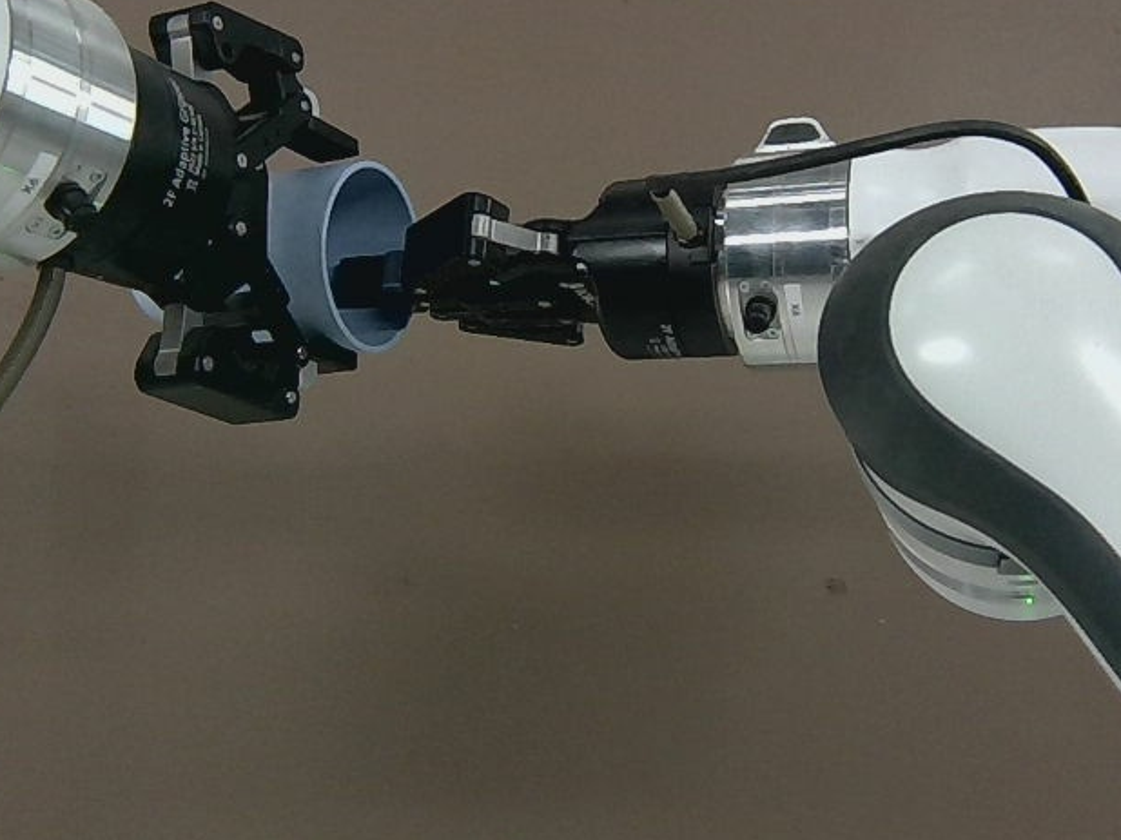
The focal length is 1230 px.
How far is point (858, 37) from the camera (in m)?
0.875
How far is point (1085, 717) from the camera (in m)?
0.831
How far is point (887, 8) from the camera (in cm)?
87.6
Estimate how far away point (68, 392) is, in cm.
83.8
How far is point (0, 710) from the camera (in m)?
0.817
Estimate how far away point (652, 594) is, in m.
0.837
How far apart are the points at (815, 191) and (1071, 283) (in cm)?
14.5
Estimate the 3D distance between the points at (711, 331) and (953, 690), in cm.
47.3
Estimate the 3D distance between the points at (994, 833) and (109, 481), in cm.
63.8
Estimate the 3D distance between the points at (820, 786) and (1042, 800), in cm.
14.8
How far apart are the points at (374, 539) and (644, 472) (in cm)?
18.9
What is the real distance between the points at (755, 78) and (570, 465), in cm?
30.0
